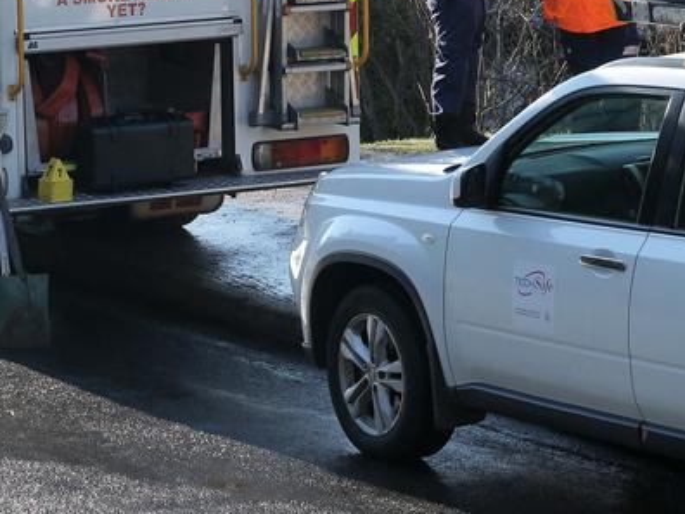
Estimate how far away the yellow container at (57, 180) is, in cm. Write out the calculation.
Opposite edges: (55, 157), (55, 203)
Physical size ≈ 20.6 cm
Apparent size = 203 - 157 = 46 px
Focal length ≈ 4100 px
Distance = focal length · physical size / apparent size = 4100 · 20.6 / 46 = 1836.1 cm
